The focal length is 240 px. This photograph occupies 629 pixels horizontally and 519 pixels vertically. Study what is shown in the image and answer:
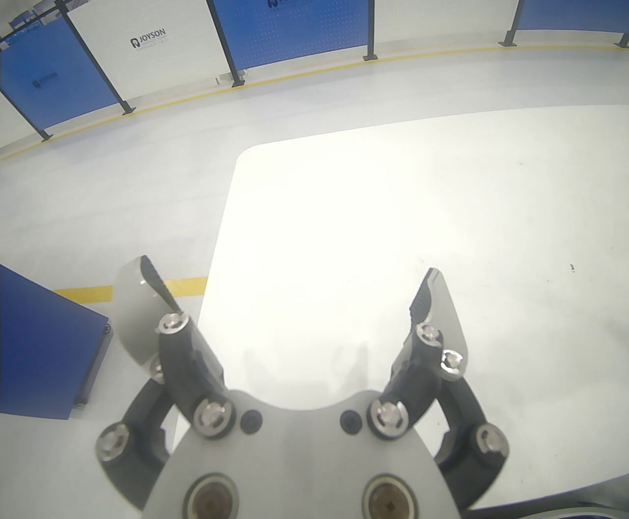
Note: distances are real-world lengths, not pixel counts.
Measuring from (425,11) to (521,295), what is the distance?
10.419 ft

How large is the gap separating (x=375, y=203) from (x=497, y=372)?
26.8 cm

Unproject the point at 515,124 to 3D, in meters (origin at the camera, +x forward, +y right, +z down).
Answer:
(0.440, 0.422, -0.271)

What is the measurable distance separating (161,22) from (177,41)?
205 millimetres

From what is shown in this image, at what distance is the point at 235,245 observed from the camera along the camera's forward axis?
0.379 meters

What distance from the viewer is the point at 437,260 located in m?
0.304

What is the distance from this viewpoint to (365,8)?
205.7cm

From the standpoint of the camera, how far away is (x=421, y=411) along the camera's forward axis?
6.8cm

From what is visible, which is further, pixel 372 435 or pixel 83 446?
pixel 83 446

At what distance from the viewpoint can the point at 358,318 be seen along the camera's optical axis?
0.916 ft

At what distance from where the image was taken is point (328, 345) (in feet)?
0.877

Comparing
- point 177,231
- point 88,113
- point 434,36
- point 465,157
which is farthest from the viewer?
point 88,113

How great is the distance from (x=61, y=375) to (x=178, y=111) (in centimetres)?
273.2

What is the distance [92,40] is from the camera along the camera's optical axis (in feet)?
7.328

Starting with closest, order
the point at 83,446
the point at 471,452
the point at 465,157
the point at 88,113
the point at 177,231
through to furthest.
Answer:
the point at 471,452, the point at 465,157, the point at 83,446, the point at 177,231, the point at 88,113

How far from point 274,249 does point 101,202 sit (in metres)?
2.257

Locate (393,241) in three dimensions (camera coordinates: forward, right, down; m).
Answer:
(0.333, 0.126, -0.026)

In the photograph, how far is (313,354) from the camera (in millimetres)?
264

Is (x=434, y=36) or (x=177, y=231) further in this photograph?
(x=434, y=36)

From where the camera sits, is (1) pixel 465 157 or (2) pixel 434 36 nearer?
(1) pixel 465 157

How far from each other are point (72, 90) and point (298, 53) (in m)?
2.860

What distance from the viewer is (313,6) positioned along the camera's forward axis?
2058 millimetres

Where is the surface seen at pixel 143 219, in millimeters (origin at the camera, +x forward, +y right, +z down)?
(1637, -1154, -285)
